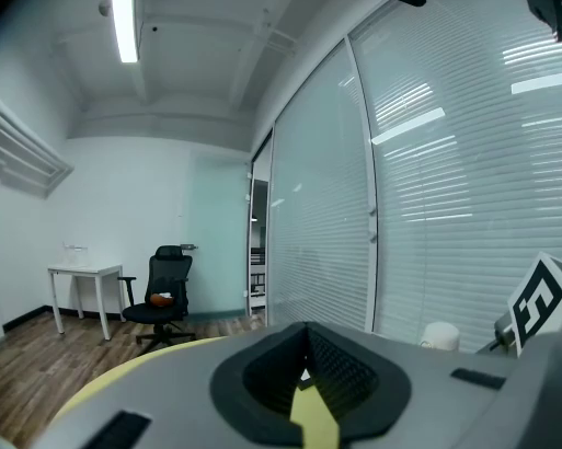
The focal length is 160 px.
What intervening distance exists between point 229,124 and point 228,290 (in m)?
2.425

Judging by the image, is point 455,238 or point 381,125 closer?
point 455,238

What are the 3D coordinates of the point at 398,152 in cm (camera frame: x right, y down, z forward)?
(37.8, -25.0, 45.1)

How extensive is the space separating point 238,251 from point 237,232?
252 millimetres

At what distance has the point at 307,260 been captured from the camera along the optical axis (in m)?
0.876

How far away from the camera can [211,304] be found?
198.8 cm

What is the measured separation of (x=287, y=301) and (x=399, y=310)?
78.1 centimetres

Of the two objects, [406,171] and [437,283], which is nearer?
[437,283]

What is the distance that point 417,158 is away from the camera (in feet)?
1.276

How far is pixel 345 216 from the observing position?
647 mm

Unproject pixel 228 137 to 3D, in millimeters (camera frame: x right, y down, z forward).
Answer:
(-791, -1289, 2322)

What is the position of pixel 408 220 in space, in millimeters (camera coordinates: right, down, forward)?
(377, -19, 410)

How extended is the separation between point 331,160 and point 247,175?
71.14 inches

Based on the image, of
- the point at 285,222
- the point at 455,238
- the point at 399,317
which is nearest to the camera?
the point at 455,238

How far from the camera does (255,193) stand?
2.398m

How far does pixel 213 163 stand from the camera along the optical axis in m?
2.199

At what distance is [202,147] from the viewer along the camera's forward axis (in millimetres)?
2161

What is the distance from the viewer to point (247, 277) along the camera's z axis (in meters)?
2.212

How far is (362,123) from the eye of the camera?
58.0cm

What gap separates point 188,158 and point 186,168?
0.147 metres

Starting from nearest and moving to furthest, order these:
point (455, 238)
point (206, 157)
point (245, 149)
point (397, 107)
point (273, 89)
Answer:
point (455, 238) → point (397, 107) → point (273, 89) → point (206, 157) → point (245, 149)

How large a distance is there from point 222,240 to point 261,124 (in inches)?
63.65

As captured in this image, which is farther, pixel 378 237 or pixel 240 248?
pixel 240 248
